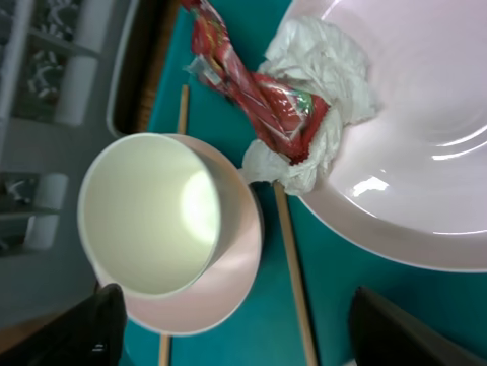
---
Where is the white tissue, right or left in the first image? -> right
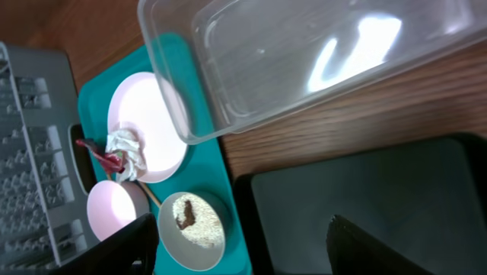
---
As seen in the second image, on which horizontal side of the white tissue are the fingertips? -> right
